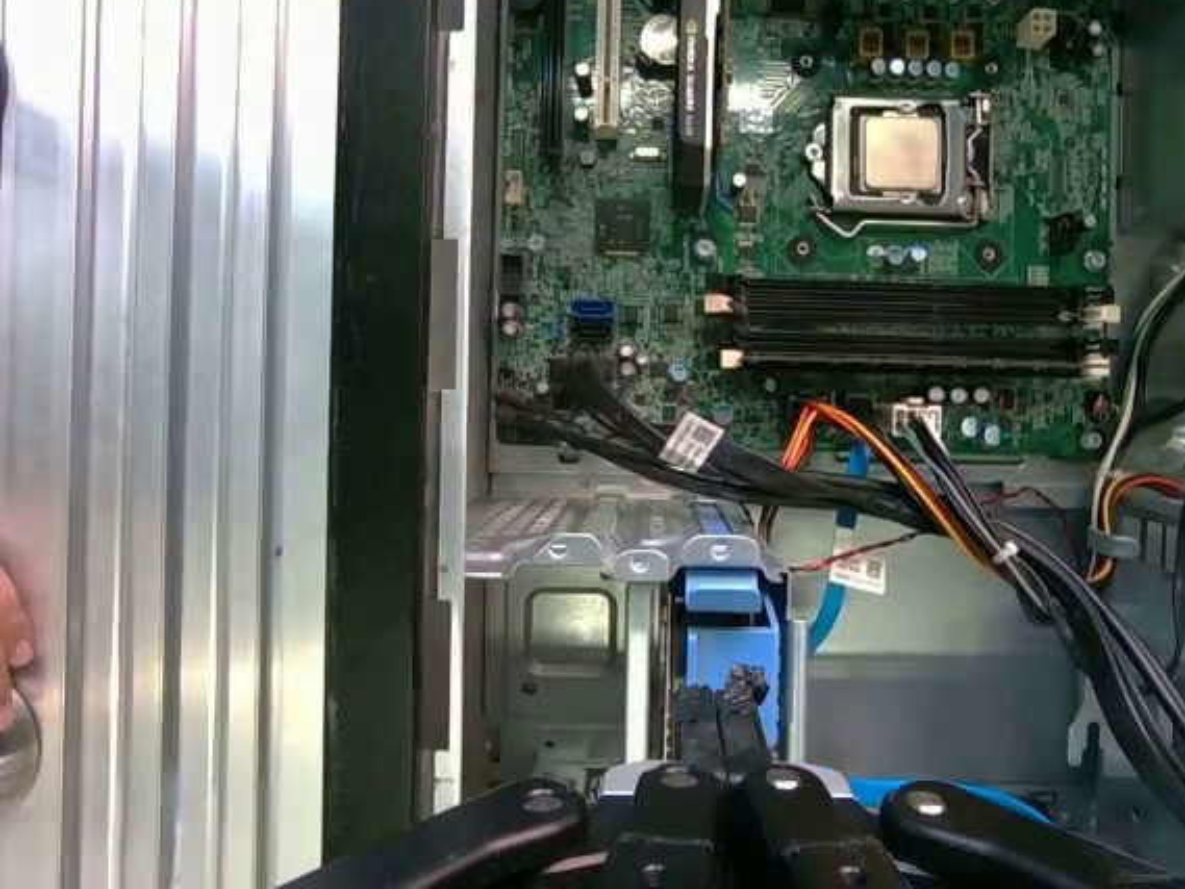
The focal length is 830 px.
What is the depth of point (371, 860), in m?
0.093
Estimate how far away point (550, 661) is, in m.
0.337
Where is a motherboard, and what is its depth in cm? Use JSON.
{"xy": [807, 144], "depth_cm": 32.7}
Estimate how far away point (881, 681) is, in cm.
34.5
